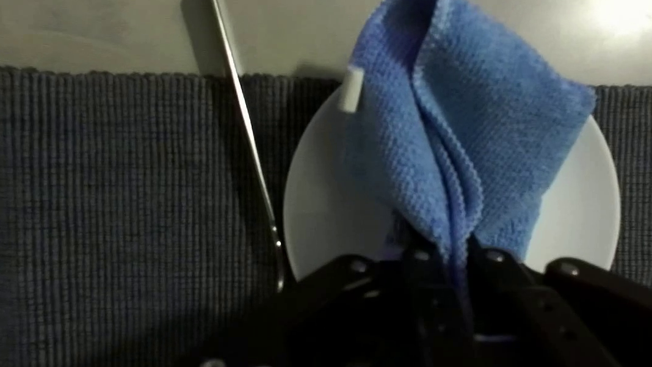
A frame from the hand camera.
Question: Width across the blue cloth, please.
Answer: approximately 0.081 meters

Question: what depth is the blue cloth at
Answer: approximately 0.144 meters

